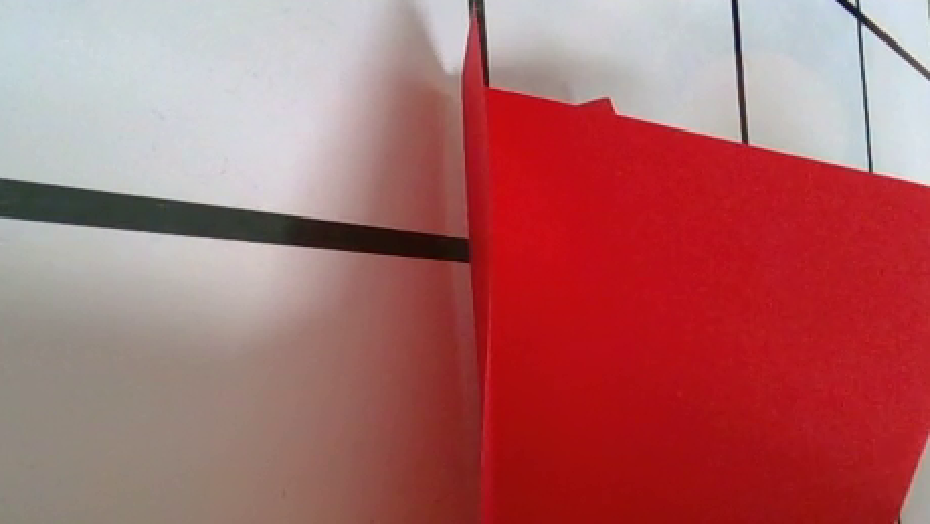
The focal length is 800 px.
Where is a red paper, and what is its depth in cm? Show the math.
Position in the image: (722, 324)
Edge pixels: (479, 320), (906, 484)
Size in pixels = √((906 - 479)² + (484 - 320)²) = 457 px
Actual size ≈ 6.7 cm
Distance = focal length × actual size / size in pixels = 800 × 6.7 / 457 = 11.7 cm
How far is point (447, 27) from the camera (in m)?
0.13
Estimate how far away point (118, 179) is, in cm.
8.9
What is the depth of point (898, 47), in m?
0.31
